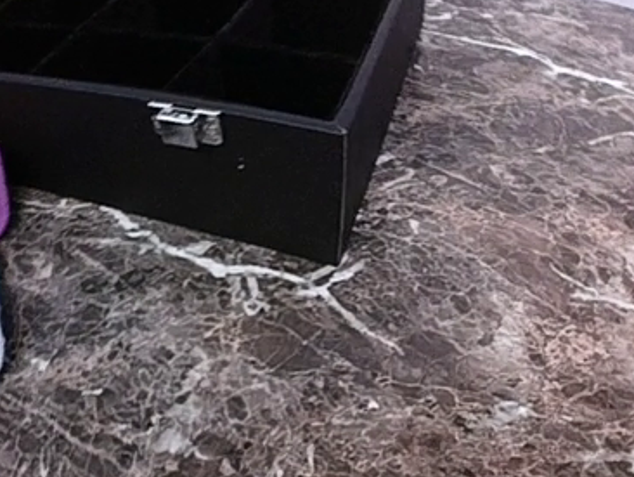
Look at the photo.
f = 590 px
Operator: what is distance of the spot at (364, 118) to the camera
I need it in centimeters. Answer in JSON.
Robot: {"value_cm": 24.2}
Operator: Distance from the spot at (123, 240) to the spot at (207, 217)? I need it in centimeters. Answer in JSON.
Robot: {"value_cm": 4.4}
Operator: how far away is the spot at (302, 318) from the camera in this shot
I need it in centimeters. Answer in JSON.
Robot: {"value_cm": 24.8}
Operator: Not the pixel distance, the real one: how far is the spot at (364, 118) from the spot at (302, 318)? I need it in centimeters. Answer in JSON.
Robot: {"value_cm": 8.6}
Operator: Please determine how far apart the spot at (267, 356) and the spot at (42, 181) are. I need it in centimeters. Answer in JSON.
Robot: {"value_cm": 15.7}
Operator: I'd like the distance from the camera to the spot at (267, 356). I need it in centimeters. Answer in JSON.
Robot: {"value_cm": 23.5}
